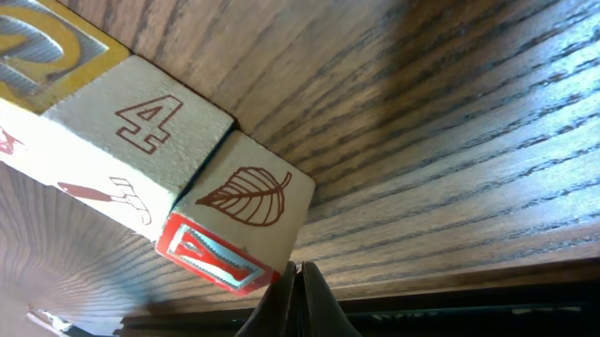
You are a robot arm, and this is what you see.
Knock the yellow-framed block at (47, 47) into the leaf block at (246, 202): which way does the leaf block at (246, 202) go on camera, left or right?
right
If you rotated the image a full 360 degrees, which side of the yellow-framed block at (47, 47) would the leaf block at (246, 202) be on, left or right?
right
